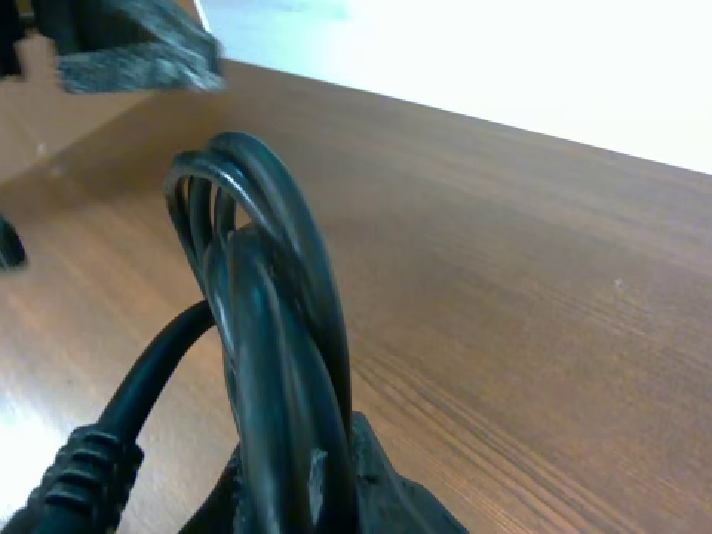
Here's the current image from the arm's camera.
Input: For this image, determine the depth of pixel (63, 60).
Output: Approximately 17.7 centimeters.
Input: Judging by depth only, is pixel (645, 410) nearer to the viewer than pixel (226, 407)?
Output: Yes.
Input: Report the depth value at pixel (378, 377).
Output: Approximately 43.5 centimeters.
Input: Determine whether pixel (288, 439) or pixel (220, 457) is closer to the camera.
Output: Pixel (288, 439).
